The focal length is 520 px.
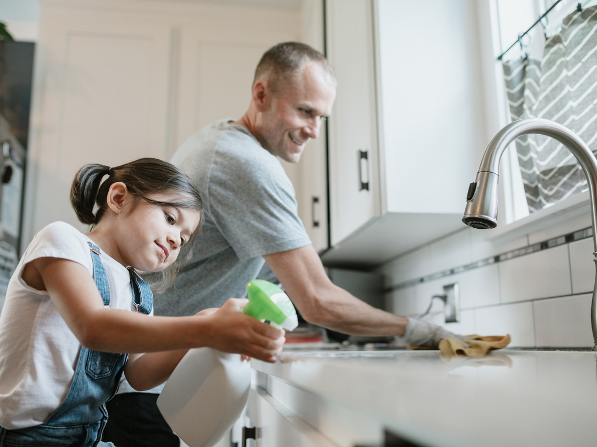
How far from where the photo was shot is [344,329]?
3.81ft

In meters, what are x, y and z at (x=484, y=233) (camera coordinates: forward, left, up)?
(1.38, -0.50, -0.03)

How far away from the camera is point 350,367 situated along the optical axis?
1.70ft

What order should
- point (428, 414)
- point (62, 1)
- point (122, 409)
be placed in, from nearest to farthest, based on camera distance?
point (428, 414)
point (122, 409)
point (62, 1)

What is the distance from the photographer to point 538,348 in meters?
1.13

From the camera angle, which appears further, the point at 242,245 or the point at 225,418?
the point at 242,245

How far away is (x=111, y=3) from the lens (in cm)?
261

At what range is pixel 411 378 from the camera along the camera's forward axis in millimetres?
389

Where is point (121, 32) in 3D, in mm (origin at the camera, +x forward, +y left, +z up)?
(2596, 894, 966)

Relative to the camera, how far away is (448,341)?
1.01 meters

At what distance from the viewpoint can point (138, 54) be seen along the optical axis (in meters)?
2.60

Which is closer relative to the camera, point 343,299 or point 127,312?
point 127,312

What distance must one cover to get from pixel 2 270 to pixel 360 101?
164cm

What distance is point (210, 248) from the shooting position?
45.8 inches

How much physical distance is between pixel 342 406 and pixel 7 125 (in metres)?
2.34

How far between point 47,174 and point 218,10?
3.94ft

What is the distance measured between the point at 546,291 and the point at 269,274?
2.22 feet

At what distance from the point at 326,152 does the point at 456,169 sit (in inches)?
33.2

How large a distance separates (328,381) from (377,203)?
98 centimetres

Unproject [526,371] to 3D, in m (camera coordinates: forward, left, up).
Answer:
(0.50, -0.22, -0.14)

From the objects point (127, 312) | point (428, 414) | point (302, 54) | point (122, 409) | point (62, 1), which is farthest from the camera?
point (62, 1)

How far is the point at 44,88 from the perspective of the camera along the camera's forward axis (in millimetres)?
2497

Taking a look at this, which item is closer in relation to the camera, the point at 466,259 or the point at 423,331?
the point at 423,331
